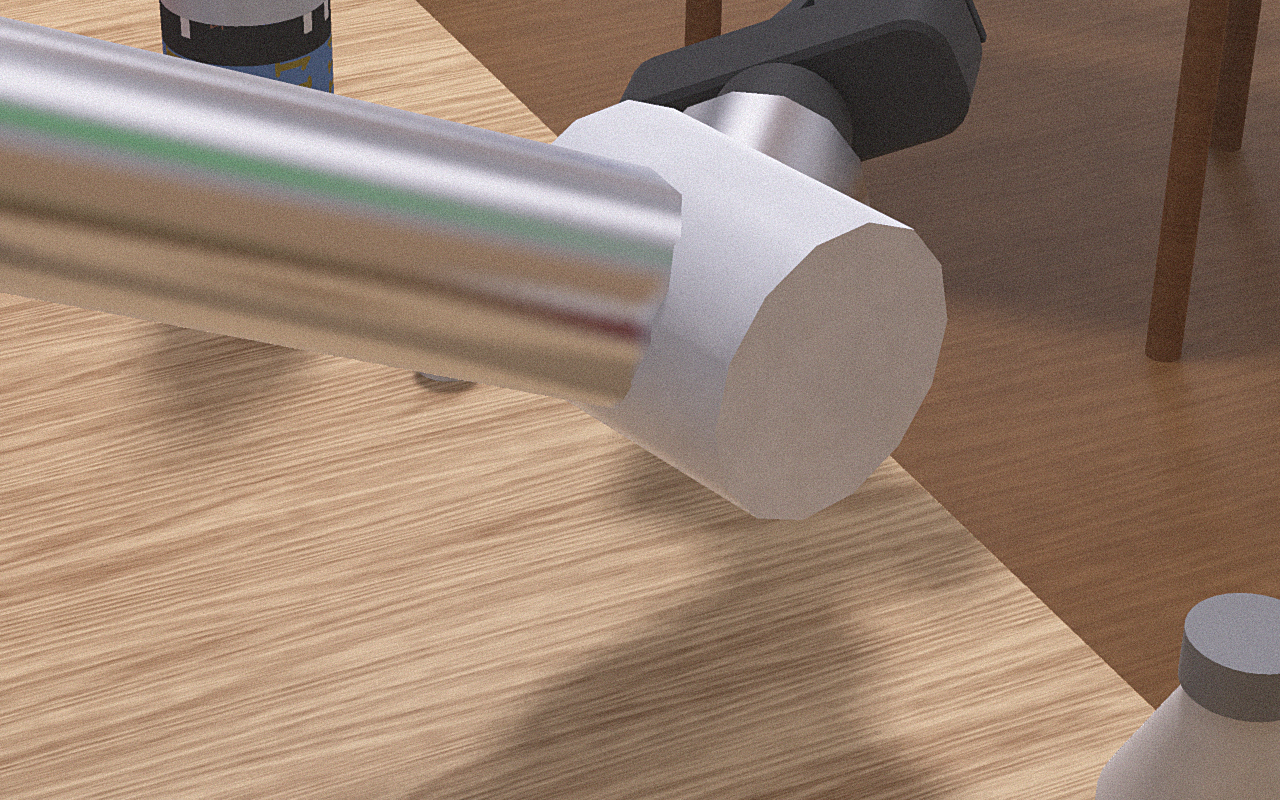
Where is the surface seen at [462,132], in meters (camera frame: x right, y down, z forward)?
(-0.048, -0.072, 0.789)

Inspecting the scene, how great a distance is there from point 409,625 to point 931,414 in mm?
1325

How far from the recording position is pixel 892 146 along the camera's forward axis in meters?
0.936

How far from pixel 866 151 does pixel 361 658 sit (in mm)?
228

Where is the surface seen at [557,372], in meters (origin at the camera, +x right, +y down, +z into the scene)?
(-0.022, -0.007, 0.798)

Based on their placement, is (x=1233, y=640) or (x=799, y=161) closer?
(x=1233, y=640)

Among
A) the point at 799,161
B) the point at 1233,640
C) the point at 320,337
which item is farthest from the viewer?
the point at 799,161

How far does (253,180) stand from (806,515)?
0.626ft

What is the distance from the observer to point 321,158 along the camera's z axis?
75.3cm

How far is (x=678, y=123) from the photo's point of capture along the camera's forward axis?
845mm

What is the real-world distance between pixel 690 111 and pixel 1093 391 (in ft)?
4.563

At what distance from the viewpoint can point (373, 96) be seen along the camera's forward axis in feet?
4.025

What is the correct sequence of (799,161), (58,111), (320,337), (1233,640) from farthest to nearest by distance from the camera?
(799,161), (320,337), (58,111), (1233,640)

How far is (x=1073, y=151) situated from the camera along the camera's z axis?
2.578 m

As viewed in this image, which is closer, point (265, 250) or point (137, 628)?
point (265, 250)

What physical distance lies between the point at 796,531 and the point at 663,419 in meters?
0.164

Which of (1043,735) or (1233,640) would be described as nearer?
(1233,640)

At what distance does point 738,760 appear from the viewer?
33.71 inches

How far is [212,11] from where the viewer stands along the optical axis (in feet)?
3.308

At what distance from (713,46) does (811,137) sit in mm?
107

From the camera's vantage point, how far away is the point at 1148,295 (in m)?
2.362

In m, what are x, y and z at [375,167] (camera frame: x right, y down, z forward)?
(-0.069, -0.060, 0.760)

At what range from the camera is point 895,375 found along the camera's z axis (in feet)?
2.728
